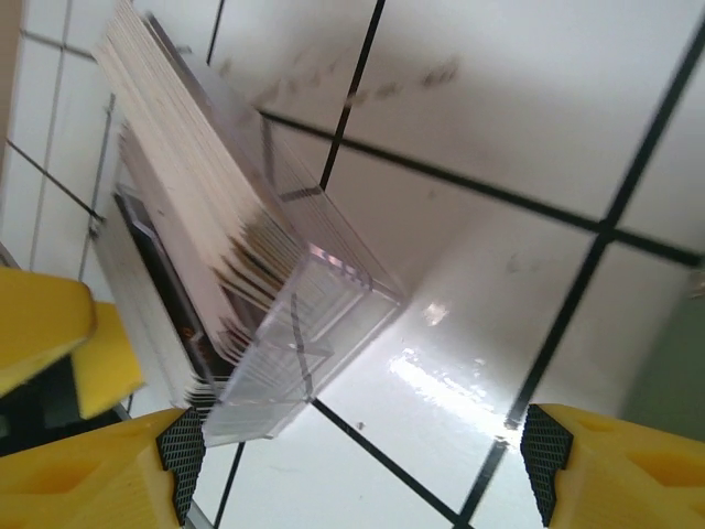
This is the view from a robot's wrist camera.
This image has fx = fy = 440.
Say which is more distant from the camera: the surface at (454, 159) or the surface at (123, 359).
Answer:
The surface at (123, 359)
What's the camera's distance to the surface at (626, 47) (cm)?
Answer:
11.0 cm
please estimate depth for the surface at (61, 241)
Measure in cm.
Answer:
34.1 cm
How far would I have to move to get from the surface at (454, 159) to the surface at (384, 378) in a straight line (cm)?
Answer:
7.9 cm
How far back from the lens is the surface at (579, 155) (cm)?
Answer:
11.7 cm
